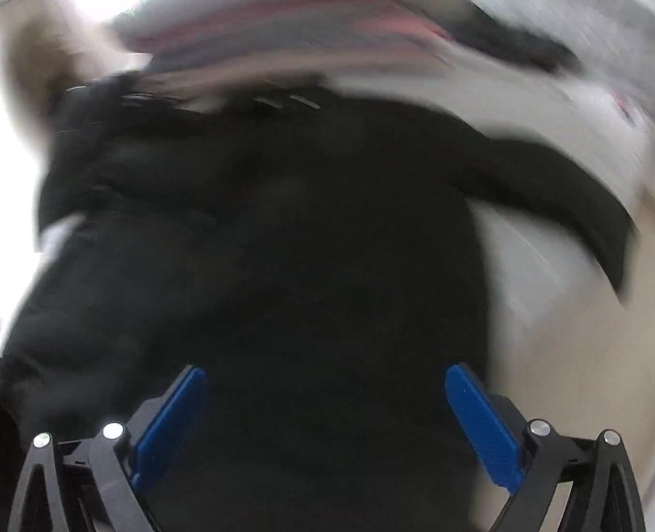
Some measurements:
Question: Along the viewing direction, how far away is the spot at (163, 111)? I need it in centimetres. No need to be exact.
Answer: Around 50 cm.

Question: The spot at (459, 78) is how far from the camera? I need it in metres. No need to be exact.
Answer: Around 0.66 m.

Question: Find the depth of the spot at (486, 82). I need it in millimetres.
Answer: Around 657 mm.

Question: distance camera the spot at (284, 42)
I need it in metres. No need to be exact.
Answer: Around 0.66 m.

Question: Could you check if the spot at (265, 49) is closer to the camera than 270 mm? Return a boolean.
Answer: False

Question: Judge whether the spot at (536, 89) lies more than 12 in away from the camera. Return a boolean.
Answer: True

